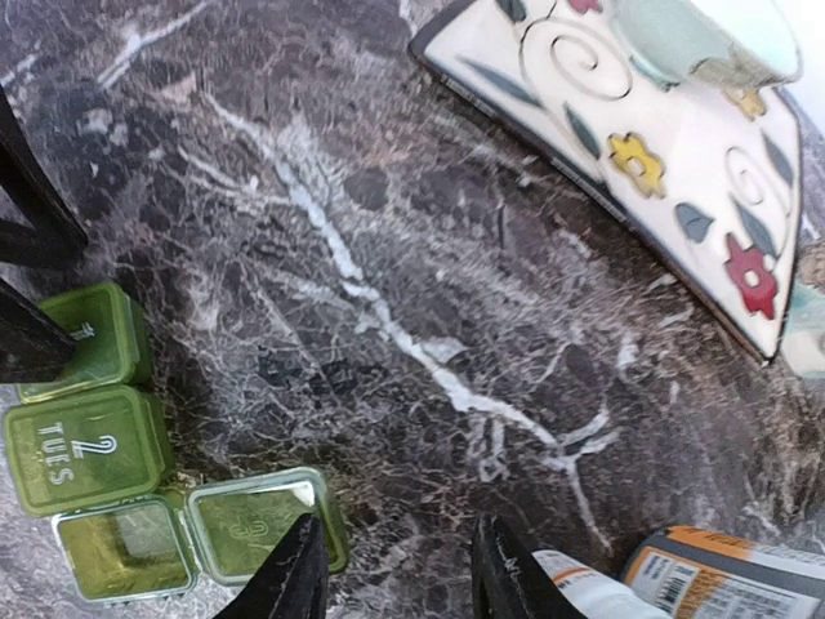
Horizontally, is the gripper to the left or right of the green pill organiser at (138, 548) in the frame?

right

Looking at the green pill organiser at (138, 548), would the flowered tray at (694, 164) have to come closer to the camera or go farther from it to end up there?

closer

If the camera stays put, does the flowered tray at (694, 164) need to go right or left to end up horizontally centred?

left

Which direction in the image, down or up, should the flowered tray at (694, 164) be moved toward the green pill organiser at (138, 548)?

down

